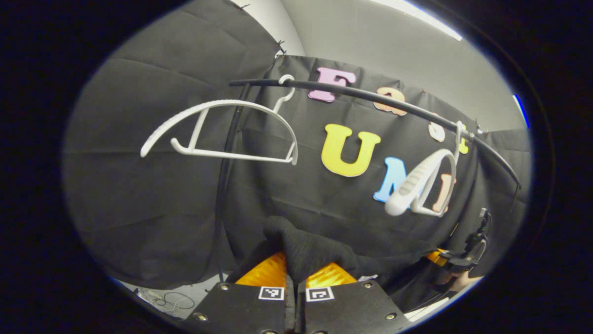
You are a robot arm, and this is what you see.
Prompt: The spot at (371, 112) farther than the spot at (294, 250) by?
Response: ~76.3 centimetres.

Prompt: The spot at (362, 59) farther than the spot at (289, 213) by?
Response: ~97.8 centimetres.

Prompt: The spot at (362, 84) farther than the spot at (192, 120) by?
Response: ~28.1 centimetres.

